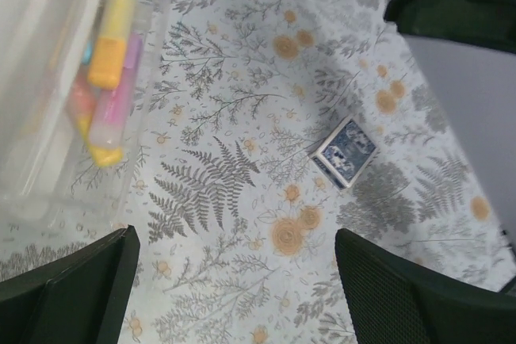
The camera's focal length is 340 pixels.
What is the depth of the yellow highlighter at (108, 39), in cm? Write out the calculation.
True span ≈ 2.2 cm
Edges: (98, 37), (126, 43)
Span in pixels = √((126 - 98)² + (43 - 37)²) = 29 px
Depth = focal length × true span / span in pixels = 340 × 2.2 / 29 = 25.8 cm
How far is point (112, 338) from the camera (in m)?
0.120
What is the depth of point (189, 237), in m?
0.374
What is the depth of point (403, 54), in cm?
57.0
